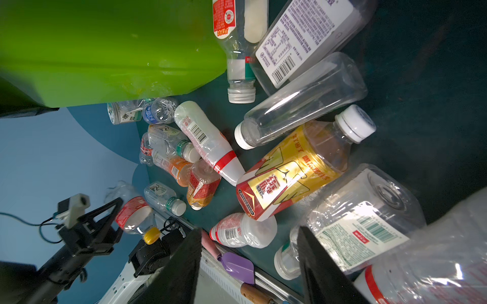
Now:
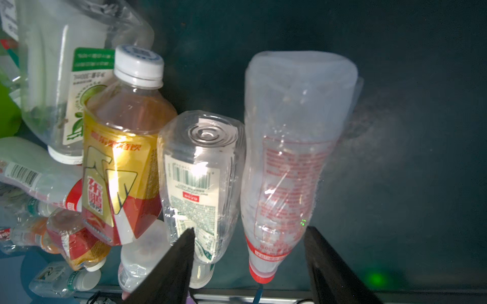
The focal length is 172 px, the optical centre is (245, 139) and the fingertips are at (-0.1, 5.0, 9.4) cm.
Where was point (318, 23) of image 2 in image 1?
out of view
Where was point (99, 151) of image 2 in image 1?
[299, 167]
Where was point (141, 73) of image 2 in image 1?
[358, 130]
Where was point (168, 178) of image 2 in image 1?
[351, 215]
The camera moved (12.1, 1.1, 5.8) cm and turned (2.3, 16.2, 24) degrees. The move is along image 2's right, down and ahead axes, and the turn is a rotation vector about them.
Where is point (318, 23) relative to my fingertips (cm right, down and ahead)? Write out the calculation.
Match in image 1: out of view, so can't triangulate
Depth ≈ 11.0 cm
Right of the camera ≈ 4.7 cm
Down from the camera ≈ -6.9 cm
Offset = (right, down, depth) - fingertips = (4.7, -6.9, 11.0) - (-0.1, 5.0, 9.4) = (4.8, -11.9, 1.6) cm
Between the fingers? no
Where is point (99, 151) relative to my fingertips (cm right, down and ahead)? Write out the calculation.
Match in image 1: (299, 167)
Lens distortion: small
Corrected for the turn = (299, 167) rotated by (-2.3, -16.2, -24) degrees = (258, 159)
Parallax in x = 258 - 99 = 159 px
Pixels from centre = 258 - 245 = 13 px
Depth = (focal length × move right - pixels from centre × move ahead) / parallax = (172 × 12.1 - 13 × 5.8) / 159 = (2081.2 - 75.4) / 159 = 2005.8 / 159 = 12.6 cm
Right of the camera = (x - centre x) × depth / focal length = (99 - 245) × 12.6 / 172 = -10.7 cm
Down from the camera = (y - centre y) × depth / focal length = (151 - 139) × 12.6 / 172 = 0.9 cm
Offset = (right, down, depth) - fingertips = (-10.7, 0.9, 12.6) - (-0.1, 5.0, 9.4) = (-10.6, -4.1, 3.2) cm
Between the fingers? no
